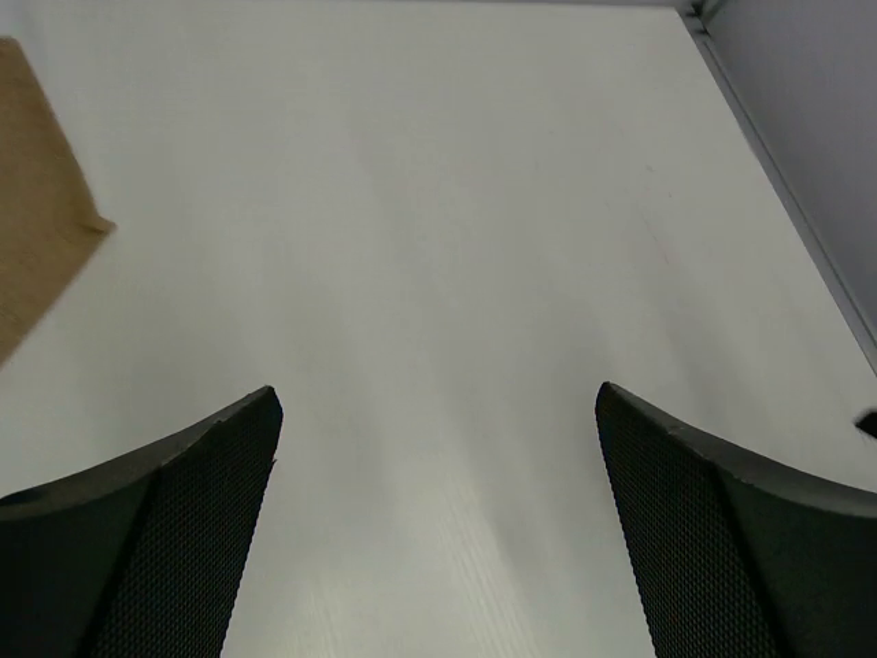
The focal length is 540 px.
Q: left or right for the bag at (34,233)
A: left
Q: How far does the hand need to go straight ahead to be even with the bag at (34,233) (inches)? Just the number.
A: 6.4
